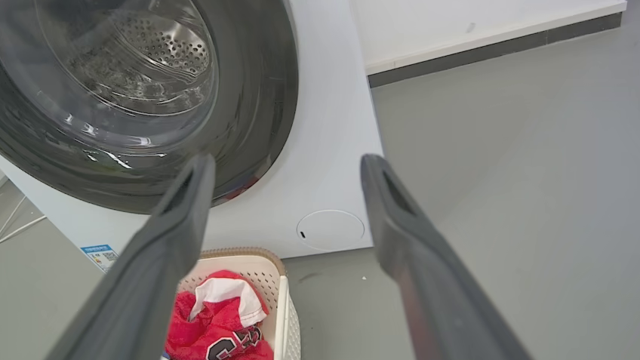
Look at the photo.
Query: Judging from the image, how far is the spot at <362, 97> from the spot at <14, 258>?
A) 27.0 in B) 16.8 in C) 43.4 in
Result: C)
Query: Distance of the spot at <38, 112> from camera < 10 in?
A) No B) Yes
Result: A)
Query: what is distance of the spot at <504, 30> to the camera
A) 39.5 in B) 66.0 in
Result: A)
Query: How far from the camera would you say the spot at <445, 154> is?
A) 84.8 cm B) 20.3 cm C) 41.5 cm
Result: A)
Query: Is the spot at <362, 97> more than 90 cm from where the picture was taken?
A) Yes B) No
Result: B)
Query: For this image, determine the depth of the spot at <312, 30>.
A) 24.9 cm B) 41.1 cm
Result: B)
